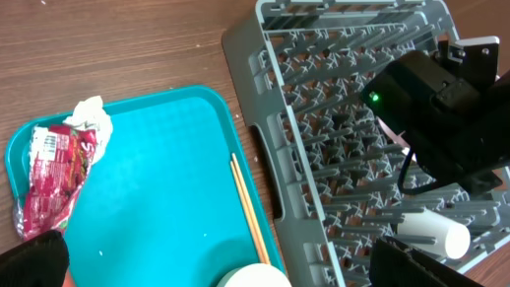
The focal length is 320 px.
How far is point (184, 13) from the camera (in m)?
0.530
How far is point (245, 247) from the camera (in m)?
0.478
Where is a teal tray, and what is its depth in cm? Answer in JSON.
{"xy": [158, 237], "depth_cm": 42.9}
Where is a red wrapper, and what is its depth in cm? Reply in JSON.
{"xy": [64, 145], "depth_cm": 37.7}
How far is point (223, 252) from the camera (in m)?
0.461
